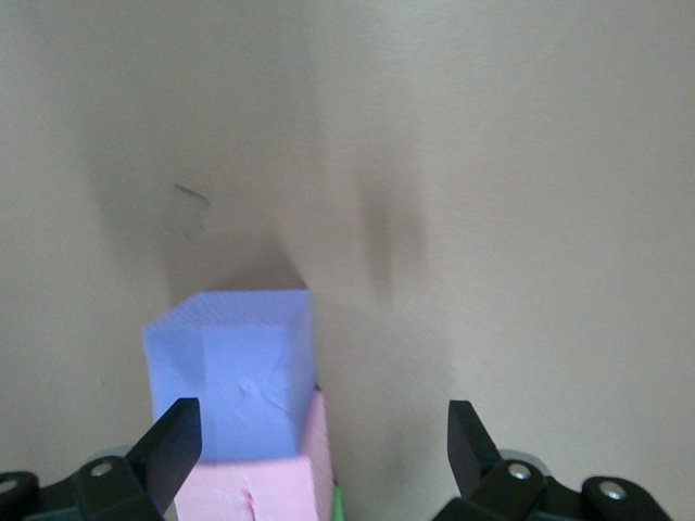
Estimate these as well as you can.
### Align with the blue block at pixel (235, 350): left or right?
left

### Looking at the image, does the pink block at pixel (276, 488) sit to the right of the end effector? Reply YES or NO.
NO

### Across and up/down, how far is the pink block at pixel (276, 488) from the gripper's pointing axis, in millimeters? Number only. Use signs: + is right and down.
[-22, 35]

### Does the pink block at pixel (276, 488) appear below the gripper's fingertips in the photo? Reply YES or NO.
YES

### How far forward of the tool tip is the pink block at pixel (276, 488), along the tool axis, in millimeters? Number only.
11

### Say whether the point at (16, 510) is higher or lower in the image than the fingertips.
lower

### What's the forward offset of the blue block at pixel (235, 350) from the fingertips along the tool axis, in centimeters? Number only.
0.6

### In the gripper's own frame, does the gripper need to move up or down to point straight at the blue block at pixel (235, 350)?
up

